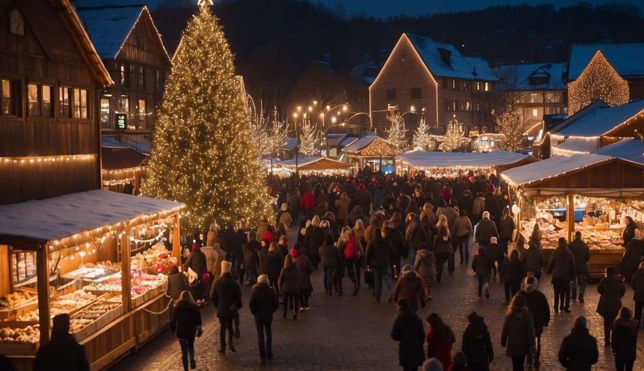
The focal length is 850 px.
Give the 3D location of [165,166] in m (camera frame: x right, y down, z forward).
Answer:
(-4.37, -0.52, 23.61)

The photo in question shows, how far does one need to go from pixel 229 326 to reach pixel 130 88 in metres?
27.5

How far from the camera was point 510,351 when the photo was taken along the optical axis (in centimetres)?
1106

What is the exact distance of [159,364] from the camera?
1318cm

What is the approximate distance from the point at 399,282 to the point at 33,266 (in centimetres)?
627

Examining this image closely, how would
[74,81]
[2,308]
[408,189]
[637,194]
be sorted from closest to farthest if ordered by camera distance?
[2,308] → [74,81] → [637,194] → [408,189]

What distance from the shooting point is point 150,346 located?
14705 millimetres

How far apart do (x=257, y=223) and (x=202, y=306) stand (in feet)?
23.9

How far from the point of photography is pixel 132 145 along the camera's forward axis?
38283mm

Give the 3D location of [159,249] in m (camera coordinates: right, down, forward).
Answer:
(-3.53, 1.40, 18.46)

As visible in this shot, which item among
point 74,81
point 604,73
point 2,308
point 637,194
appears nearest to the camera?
point 2,308

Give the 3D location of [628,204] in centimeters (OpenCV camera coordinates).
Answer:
(829, 50, 2288)

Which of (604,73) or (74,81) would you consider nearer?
(74,81)

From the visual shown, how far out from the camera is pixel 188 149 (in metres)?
23.8

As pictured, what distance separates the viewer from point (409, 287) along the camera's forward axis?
13.7 metres

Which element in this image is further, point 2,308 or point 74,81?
point 74,81

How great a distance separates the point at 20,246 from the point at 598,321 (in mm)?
10478

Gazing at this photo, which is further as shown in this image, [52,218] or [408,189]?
[408,189]

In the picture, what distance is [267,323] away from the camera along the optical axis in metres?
13.1

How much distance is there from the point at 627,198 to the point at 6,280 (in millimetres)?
15929

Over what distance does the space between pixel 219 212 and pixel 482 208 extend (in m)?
9.37

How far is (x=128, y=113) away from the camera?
3896cm

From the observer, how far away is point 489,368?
12.4 m
